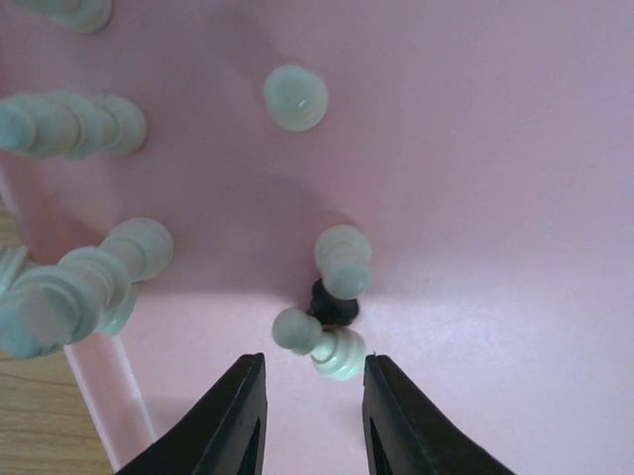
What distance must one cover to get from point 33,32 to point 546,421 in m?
0.199

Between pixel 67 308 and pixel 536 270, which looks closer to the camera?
pixel 67 308

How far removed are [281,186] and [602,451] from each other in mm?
147

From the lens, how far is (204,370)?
0.129 m

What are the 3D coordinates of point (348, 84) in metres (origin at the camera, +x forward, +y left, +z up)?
(0.105, -0.009, 0.042)

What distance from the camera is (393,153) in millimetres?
110

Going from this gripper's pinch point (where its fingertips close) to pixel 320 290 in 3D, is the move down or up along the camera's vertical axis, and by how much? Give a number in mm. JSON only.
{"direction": "up", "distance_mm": 19}

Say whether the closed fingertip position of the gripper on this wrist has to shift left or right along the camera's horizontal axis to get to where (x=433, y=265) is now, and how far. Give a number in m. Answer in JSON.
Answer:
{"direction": "right", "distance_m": 0.036}

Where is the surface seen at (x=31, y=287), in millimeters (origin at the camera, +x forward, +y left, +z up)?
(69, 51, -9)

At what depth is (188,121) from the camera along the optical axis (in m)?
0.108

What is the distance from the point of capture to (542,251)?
0.117 meters

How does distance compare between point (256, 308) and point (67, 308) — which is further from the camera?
point (256, 308)

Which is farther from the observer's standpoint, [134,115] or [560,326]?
[560,326]

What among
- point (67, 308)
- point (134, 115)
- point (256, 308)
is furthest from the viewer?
point (256, 308)

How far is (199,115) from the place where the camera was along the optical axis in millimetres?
107

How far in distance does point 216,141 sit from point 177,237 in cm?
3.1

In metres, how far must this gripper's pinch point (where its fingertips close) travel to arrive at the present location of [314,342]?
0.019

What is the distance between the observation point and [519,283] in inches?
4.73

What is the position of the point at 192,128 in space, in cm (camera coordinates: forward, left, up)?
(10.8, 3.4, 3.1)

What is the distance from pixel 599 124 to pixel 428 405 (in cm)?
9.4

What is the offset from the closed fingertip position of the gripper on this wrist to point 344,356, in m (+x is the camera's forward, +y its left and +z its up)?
(0.024, -0.009, -0.002)

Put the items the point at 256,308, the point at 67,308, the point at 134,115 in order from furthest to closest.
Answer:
the point at 256,308, the point at 134,115, the point at 67,308

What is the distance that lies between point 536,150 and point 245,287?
0.310ft

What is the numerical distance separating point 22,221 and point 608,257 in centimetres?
17.0

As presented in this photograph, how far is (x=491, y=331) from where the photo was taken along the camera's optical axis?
4.91 inches

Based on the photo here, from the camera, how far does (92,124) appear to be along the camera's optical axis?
8.4 cm

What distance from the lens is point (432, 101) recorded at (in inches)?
4.16
